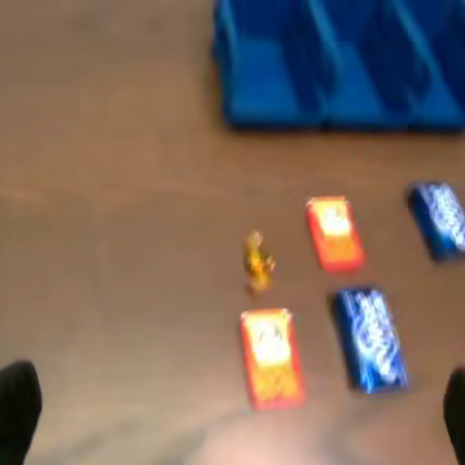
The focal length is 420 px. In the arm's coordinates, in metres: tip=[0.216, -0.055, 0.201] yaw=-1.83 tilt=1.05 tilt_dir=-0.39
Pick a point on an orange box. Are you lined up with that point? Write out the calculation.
Orange box: at (272, 360)
Where the gripper would land if it went straight down: (177, 458)
Offset right in the image ~ 0.062 m
Offset up in the image ~ 0.067 m
Image right, in the arm's axes = (cos(yaw), sin(yaw)) = (cos(-1.83), sin(-1.83)) = (-0.256, -0.967)
Image up, in the arm's axes = (-sin(yaw), cos(yaw)) = (0.967, -0.256)
Move = offset right * image right + offset up * image up = 0.062 * (-0.256, -0.967) + 0.067 * (0.967, -0.256) = (0.049, -0.077) m
Goal = tip + move = (0.216, -0.055) + (0.049, -0.077) = (0.265, -0.132) m
Distance to move = sqrt(0.049**2 + (-0.077)**2) = 0.091 m
Lined up (within 0.02 m)? 0.091 >= 0.02, so no
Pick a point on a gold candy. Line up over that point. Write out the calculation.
Gold candy: at (260, 263)
Where the gripper would land if it went straight down: (177, 458)
Offset right in the image ~ 0.051 m
Offset up in the image ~ 0.146 m
Image right, in the arm's axes = (cos(yaw), sin(yaw)) = (cos(-1.83), sin(-1.83)) = (-0.256, -0.967)
Image up, in the arm's axes = (-sin(yaw), cos(yaw)) = (0.967, -0.256)
Move = offset right * image right + offset up * image up = 0.051 * (-0.256, -0.967) + 0.146 * (0.967, -0.256) = (0.128, -0.087) m
Goal = tip + move = (0.216, -0.055) + (0.128, -0.087) = (0.344, -0.142) m
Distance to move = sqrt(0.128**2 + (-0.087)**2) = 0.155 m
Lined up already (within 0.02 m)? 0.155 >= 0.02, so no
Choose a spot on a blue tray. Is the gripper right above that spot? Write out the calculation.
Blue tray: at (312, 65)
Where the gripper would land if it went straight down: (177, 458)
Offset right in the image ~ 0.088 m
Offset up in the image ~ 0.345 m
Image right, in the arm's axes = (cos(yaw), sin(yaw)) = (cos(-1.83), sin(-1.83)) = (-0.256, -0.967)
Image up, in the arm's axes = (-sin(yaw), cos(yaw)) = (0.967, -0.256)
Move = offset right * image right + offset up * image up = 0.088 * (-0.256, -0.967) + 0.345 * (0.967, -0.256) = (0.311, -0.173) m
Goal = tip + move = (0.216, -0.055) + (0.311, -0.173) = (0.527, -0.228) m
Distance to move = sqrt(0.311**2 + (-0.173)**2) = 0.356 m
Lined up (within 0.02 m)? 0.356 >= 0.02, so no
